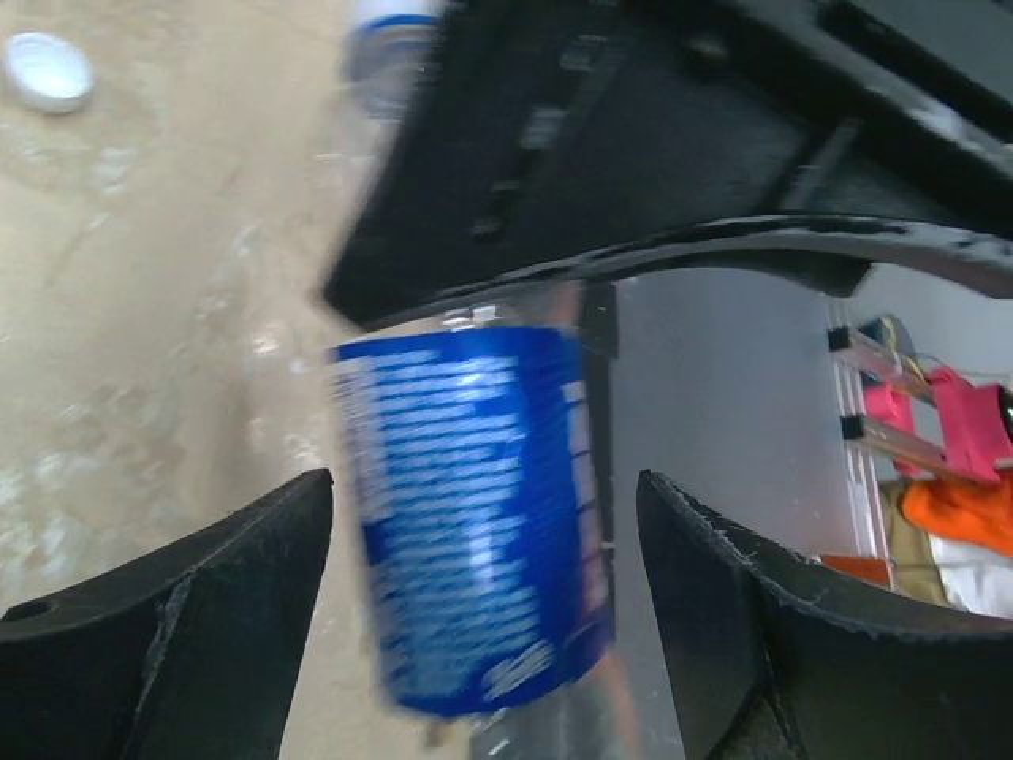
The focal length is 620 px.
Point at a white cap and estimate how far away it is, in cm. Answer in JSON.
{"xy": [48, 70], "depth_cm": 27.4}
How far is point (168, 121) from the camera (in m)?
0.32
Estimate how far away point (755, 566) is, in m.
0.09
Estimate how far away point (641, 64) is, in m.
0.10
